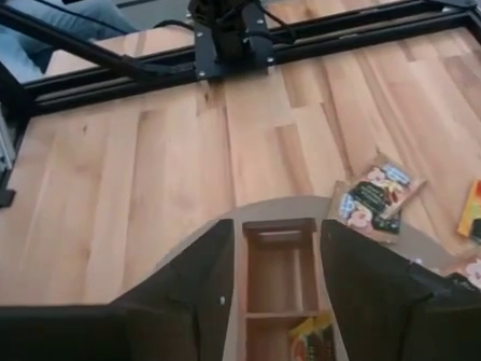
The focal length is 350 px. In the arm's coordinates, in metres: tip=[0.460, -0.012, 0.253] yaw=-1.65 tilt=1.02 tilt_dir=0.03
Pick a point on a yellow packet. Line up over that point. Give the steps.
Yellow packet: at (310, 338)
Spot straight below the gripper: below the picture
Error right in the picture ≈ 0.004 m
Error up in the picture ≈ 0.013 m
Picture right, in the arm's axes = (cos(yaw), sin(yaw)) = (cos(-1.65), sin(-1.65)) = (-0.079, -0.997)
Picture up, in the arm's axes = (-sin(yaw), cos(yaw)) = (0.997, -0.079)
Move = error right * picture right + error up * picture up = 0.004 * (-0.079, -0.997) + 0.013 * (0.997, -0.079) = (0.013, -0.005) m
Goal = tip + move = (0.460, -0.012) + (0.013, -0.005) = (0.473, -0.017) m
Length of the move = sqrt(0.013^2 + (-0.005)^2) = 0.014 m
Already lined up (within 0.02 m)? 0.014 < 0.02, so yes
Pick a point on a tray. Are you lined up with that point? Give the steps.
Tray: at (278, 275)
Spot straight below the gripper: below the picture
Error right in the picture ≈ -0.024 m
Error up in the picture ≈ 0.082 m
Picture right, in the arm's axes = (cos(yaw), sin(yaw)) = (cos(-1.65), sin(-1.65)) = (-0.079, -0.997)
Picture up, in the arm's axes = (-sin(yaw), cos(yaw)) = (0.997, -0.079)
Move = error right * picture right + error up * picture up = -0.024 * (-0.079, -0.997) + 0.082 * (0.997, -0.079) = (0.084, 0.017) m
Goal = tip + move = (0.460, -0.012) + (0.084, 0.017) = (0.544, 0.005) m
Length of the move = sqrt(0.084^2 + 0.017^2) = 0.086 m
Lined up (within 0.02 m)? 0.086 >= 0.02, so no
